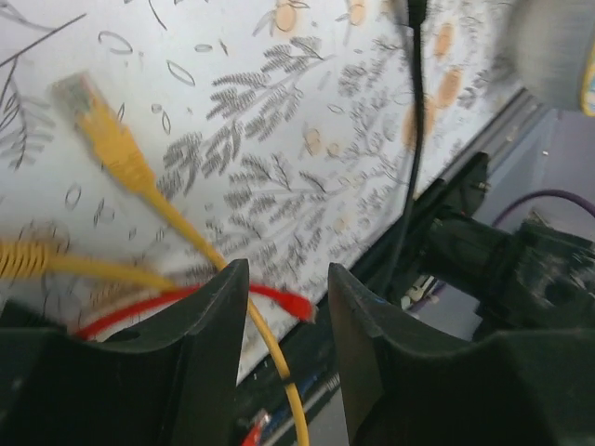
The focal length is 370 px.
Prompt: How far off is the surface at (x=475, y=39) from whoever took this picture? Report lengths in centimetres. Format: JSON
Response: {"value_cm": 27.0}

Prompt: How far off is the surface at (x=154, y=85) from whoever took this picture? Report lengths in centimetres. Format: JSON
Response: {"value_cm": 13.3}

Prompt: How far off is the surface at (x=480, y=38) from whoever took this picture? Report lengths in centimetres. Format: JSON
Response: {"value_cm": 27.3}

Prompt: How far off is the surface at (x=378, y=59) from whoever took this picture? Report lengths in centimetres. Format: JSON
Response: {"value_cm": 20.8}

